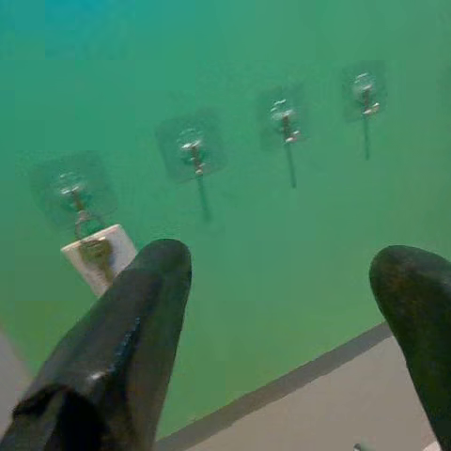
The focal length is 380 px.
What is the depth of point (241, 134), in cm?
33.2
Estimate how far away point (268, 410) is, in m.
0.506
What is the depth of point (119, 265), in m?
0.314
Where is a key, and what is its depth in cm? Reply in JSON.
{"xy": [96, 251], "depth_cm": 30.3}
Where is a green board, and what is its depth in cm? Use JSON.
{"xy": [60, 79], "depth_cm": 26.0}
